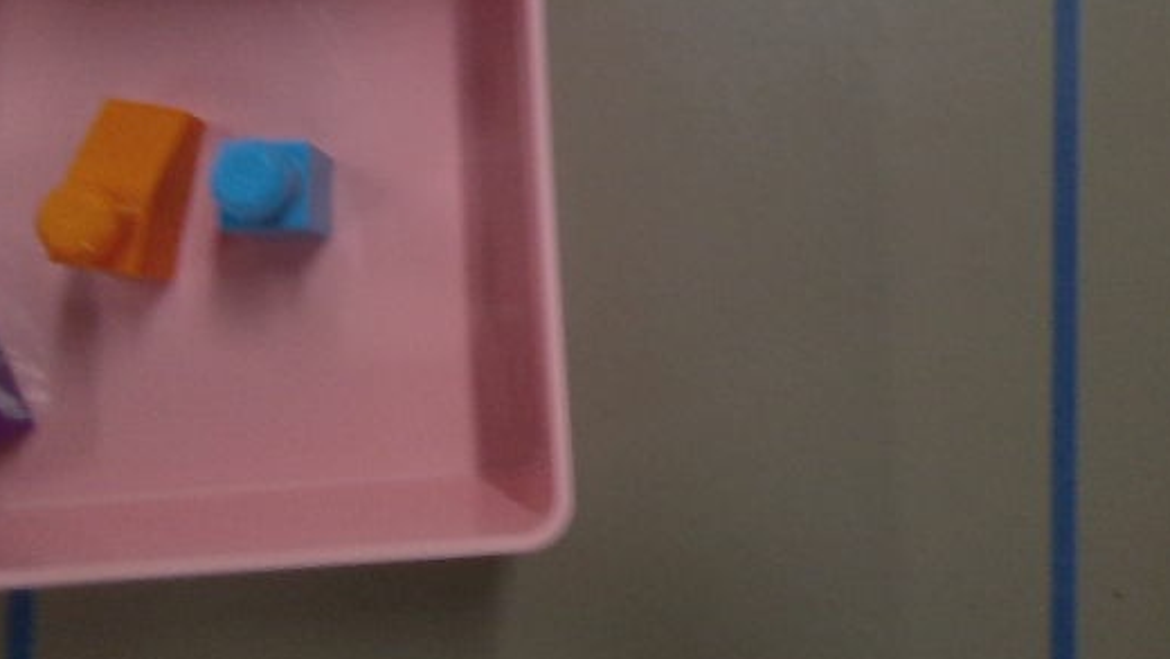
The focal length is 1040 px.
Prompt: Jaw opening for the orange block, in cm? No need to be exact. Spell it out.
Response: four centimetres

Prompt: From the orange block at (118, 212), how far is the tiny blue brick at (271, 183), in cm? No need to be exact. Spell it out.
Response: five centimetres

